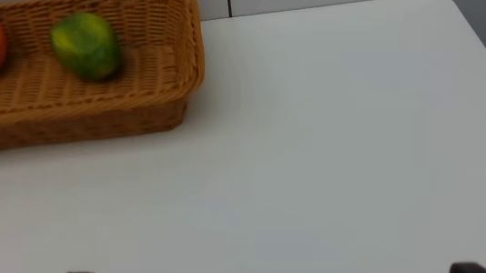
Width across the green fruit at 84,45, please. Answer: approximately 2.5 inches
Determine the distance from the tan basket at 82,116 to the green fruit at 84,45. Answer: approximately 4.1 inches
